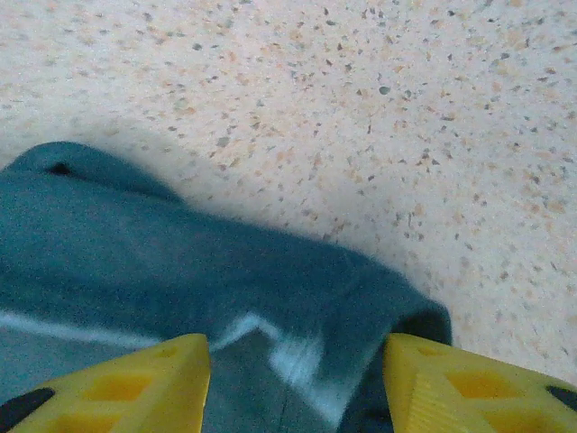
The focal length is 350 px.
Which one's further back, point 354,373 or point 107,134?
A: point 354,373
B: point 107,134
B

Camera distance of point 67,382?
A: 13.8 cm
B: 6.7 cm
B

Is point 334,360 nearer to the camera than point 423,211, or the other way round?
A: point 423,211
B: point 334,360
B

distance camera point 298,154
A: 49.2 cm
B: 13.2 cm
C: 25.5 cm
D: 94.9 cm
B

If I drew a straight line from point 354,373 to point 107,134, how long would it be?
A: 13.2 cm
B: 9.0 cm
A

